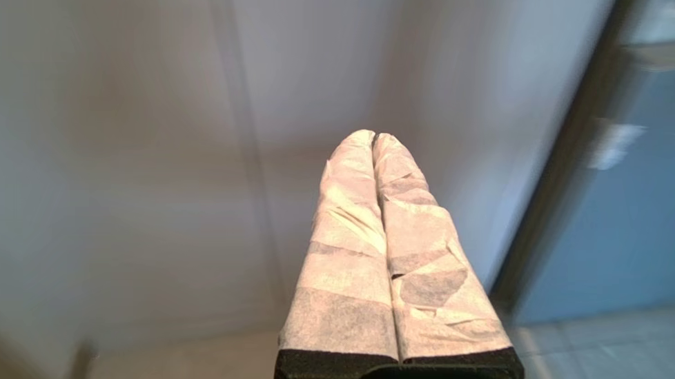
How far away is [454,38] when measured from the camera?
0.637m

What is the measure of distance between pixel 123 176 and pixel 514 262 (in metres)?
0.886

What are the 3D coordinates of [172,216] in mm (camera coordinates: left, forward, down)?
(305, 828, 47)

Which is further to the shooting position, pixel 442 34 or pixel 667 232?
pixel 667 232

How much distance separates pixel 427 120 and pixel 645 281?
778 millimetres

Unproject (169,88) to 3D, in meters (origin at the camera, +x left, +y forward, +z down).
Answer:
(0.238, 0.628, -0.143)

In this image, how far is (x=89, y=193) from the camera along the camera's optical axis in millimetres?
751

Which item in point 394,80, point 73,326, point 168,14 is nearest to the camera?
point 168,14

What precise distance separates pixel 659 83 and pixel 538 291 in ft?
1.904

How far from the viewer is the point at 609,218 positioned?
0.883 meters

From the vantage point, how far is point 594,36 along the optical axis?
0.673m

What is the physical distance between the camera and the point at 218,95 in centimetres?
65.1

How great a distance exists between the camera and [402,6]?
0.589 metres

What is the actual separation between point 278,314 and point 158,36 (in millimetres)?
760

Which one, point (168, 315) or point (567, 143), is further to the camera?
point (168, 315)

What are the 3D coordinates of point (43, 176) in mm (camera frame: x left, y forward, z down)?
(467, 706, -22)

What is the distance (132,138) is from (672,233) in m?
1.067

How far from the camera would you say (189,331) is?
1.155 meters

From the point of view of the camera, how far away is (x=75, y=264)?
88.1 centimetres

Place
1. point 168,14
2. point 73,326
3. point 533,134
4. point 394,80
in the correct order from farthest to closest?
point 73,326, point 533,134, point 394,80, point 168,14

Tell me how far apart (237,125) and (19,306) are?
0.603 m

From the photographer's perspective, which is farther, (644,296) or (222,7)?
(644,296)

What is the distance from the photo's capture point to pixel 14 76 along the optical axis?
576mm
